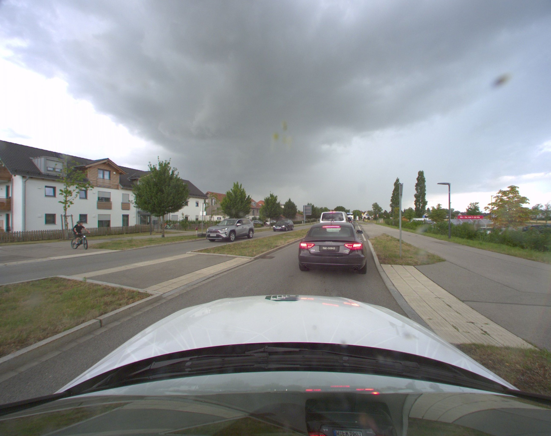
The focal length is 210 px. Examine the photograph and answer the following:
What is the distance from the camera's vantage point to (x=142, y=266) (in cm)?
668

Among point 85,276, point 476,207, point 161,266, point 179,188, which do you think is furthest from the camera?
point 476,207

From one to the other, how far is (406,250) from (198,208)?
3976 centimetres

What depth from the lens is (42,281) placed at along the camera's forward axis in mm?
4875

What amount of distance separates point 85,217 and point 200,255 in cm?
2556

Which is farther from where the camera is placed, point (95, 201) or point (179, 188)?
point (95, 201)

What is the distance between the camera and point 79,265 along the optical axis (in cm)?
723

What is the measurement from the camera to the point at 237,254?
335 inches

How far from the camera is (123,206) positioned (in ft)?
93.6

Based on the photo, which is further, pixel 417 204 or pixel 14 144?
pixel 417 204

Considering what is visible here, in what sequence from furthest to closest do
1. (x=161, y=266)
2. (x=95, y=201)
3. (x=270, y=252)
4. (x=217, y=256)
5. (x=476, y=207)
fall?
1. (x=476, y=207)
2. (x=95, y=201)
3. (x=270, y=252)
4. (x=217, y=256)
5. (x=161, y=266)

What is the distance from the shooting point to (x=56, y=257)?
911cm

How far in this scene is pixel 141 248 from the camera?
11.5 metres

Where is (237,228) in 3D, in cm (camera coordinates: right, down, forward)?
(-303, 81, 1505)

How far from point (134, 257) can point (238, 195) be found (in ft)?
64.8

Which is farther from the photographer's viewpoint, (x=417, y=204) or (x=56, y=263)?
(x=417, y=204)

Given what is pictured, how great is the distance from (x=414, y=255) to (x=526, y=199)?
17.1m

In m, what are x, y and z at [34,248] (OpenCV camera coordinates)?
(-14.68, 1.90, 12.37)

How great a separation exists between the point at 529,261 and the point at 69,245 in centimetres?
2356

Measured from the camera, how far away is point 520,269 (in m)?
5.76

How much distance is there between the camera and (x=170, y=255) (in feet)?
29.7

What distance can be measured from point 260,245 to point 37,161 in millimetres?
27905

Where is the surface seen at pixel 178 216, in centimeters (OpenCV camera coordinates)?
(-1823, -12, 3721)
